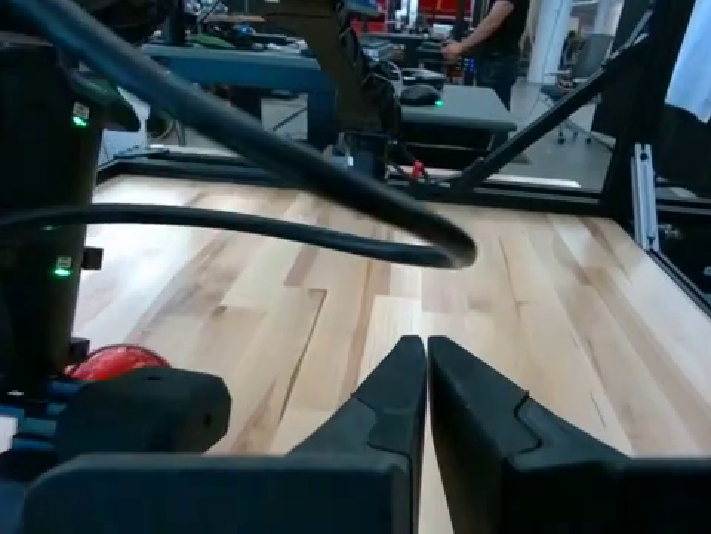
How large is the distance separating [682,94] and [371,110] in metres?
3.955

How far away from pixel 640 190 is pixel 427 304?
0.369 meters

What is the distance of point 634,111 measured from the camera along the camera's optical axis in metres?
0.594

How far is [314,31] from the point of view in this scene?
0.452 meters

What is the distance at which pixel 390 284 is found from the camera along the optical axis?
18.14 inches

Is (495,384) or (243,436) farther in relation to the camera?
(243,436)

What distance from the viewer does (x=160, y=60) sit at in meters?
1.010

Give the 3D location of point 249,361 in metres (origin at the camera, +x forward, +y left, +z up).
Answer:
(0.350, 0.076, -0.068)

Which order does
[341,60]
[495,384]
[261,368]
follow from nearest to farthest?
[495,384] → [261,368] → [341,60]

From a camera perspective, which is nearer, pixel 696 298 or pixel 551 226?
pixel 696 298

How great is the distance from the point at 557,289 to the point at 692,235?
330 mm

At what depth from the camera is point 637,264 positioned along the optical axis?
1.723 feet

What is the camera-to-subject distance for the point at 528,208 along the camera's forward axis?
0.668m

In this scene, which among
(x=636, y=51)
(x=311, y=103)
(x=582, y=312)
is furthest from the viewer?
(x=311, y=103)

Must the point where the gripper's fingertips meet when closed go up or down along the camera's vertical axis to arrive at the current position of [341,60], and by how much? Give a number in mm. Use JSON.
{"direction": "up", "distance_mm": 235}

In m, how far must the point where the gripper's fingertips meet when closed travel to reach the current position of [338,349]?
0.263

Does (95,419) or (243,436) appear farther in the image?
(243,436)

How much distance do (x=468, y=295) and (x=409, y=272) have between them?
68 mm

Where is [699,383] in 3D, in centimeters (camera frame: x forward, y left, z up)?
(34.6, -26.2, -8.9)

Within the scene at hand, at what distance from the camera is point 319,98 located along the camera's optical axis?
3.288 ft

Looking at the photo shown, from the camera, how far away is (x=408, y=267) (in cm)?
49.1

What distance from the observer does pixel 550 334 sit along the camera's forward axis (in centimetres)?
39.6

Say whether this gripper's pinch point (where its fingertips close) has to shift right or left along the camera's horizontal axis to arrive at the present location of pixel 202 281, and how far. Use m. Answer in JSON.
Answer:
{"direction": "left", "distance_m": 0.157}

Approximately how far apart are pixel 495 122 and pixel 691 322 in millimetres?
627

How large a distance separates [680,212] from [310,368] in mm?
588

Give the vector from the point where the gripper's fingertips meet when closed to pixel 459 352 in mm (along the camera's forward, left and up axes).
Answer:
(-15, -4, 3)

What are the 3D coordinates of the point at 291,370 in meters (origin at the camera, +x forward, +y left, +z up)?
(0.343, 0.045, -0.073)
